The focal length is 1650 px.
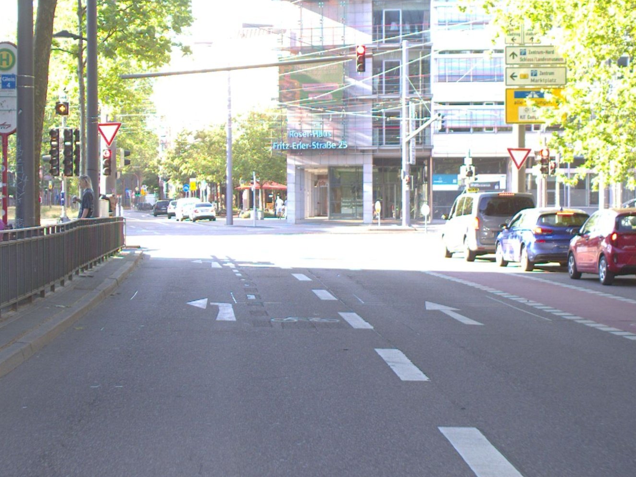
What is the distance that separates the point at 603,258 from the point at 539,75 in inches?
889

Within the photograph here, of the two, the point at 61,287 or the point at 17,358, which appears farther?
the point at 61,287

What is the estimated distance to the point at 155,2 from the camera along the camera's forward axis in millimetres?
38687

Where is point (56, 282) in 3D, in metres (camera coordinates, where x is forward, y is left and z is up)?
(22.49, 3.57, -0.60)

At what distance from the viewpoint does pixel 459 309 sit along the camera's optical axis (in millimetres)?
24405

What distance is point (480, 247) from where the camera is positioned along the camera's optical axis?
43923mm

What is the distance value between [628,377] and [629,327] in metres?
6.37

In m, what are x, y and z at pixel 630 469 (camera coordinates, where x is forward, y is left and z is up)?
(9.83, -1.85, -1.36)

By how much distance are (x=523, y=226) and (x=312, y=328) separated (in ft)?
67.6

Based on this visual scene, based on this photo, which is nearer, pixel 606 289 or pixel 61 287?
pixel 61 287

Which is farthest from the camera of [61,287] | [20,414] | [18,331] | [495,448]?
[61,287]

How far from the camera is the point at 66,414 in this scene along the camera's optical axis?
460 inches

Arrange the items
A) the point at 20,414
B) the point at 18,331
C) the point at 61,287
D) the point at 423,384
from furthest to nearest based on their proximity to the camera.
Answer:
the point at 61,287 → the point at 18,331 → the point at 423,384 → the point at 20,414

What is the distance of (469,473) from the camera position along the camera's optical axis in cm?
950

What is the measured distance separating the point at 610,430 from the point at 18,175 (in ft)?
47.9

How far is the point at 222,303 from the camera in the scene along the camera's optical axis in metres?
24.7

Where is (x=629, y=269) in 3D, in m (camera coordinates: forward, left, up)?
(31.47, -5.90, -0.57)

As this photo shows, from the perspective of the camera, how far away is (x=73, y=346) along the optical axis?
1674cm

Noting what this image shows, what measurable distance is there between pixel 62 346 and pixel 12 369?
2961 mm

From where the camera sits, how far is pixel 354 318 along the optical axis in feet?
71.5

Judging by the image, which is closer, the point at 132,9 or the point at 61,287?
the point at 61,287

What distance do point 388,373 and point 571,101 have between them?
1610 inches

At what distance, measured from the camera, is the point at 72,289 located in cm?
2478
